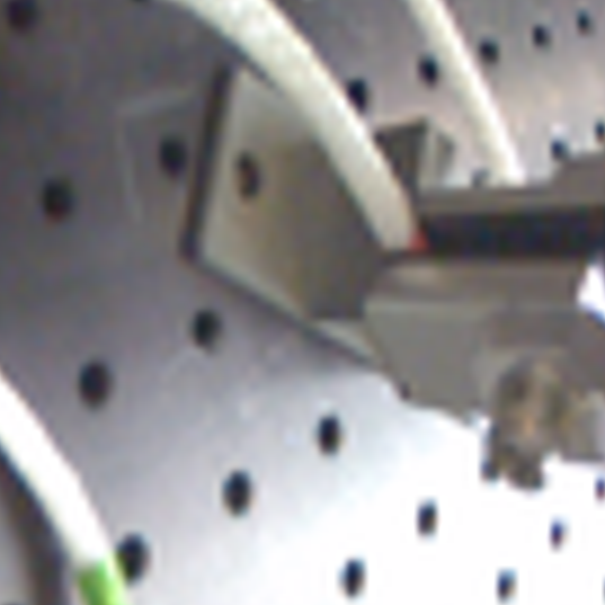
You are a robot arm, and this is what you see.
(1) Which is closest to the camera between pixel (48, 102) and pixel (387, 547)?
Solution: Pixel (48, 102)
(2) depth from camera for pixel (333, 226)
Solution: Roughly 18.4 cm
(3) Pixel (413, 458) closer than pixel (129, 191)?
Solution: No
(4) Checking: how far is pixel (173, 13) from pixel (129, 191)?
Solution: Roughly 2.7 cm
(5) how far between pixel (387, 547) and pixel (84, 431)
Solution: Roughly 7.7 cm
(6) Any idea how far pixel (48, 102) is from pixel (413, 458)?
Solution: Roughly 10.2 cm
